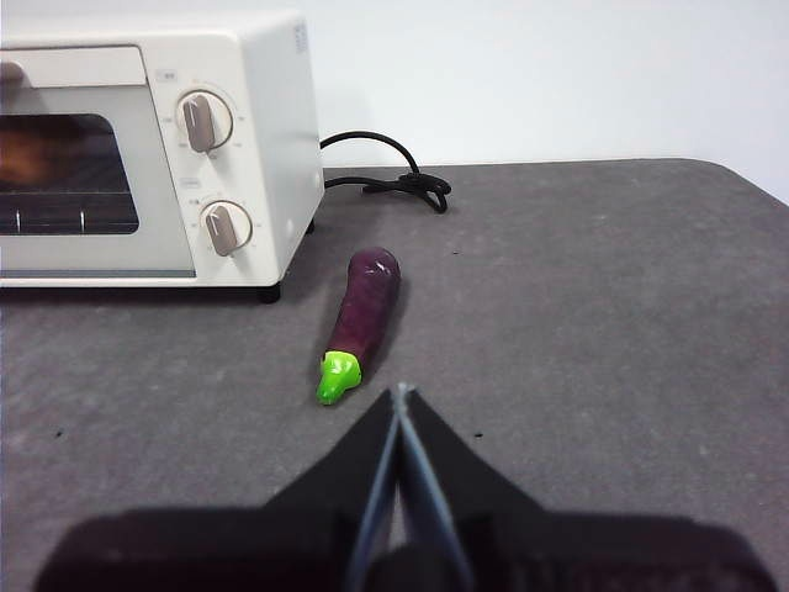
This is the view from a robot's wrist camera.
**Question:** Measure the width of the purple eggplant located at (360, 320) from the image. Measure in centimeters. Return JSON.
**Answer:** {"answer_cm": 3.4}

